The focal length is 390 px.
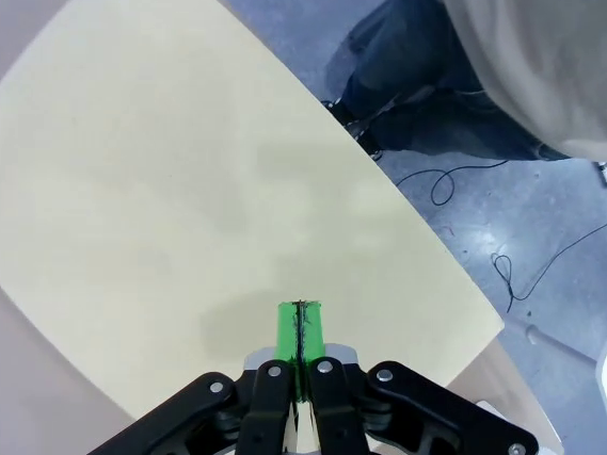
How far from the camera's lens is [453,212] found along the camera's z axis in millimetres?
1281

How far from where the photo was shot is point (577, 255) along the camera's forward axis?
1272mm

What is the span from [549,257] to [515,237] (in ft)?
0.595

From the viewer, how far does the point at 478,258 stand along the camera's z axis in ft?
4.216

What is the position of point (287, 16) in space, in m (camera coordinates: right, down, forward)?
(-0.054, -0.716, 1.187)

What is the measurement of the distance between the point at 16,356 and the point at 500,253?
1402 millimetres

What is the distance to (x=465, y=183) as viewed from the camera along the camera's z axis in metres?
1.274

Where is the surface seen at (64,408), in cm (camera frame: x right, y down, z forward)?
(-26.4, 20.0, 33.9)

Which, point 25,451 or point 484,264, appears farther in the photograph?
point 484,264

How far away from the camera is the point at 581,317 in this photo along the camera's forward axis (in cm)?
130.2

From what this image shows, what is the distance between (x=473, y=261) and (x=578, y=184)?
55.8cm

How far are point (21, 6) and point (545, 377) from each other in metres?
1.937

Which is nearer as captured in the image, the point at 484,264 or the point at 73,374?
the point at 73,374

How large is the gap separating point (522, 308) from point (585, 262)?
34.7 centimetres

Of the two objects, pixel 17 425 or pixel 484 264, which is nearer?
pixel 17 425

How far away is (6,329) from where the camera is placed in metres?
0.345

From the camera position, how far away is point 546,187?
1.260 meters

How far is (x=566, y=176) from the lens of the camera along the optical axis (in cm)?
125.2

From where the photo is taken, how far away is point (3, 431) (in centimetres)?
34.9

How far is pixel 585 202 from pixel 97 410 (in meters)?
1.640

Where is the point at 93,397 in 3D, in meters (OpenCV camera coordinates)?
(-0.220, 0.178, 0.338)
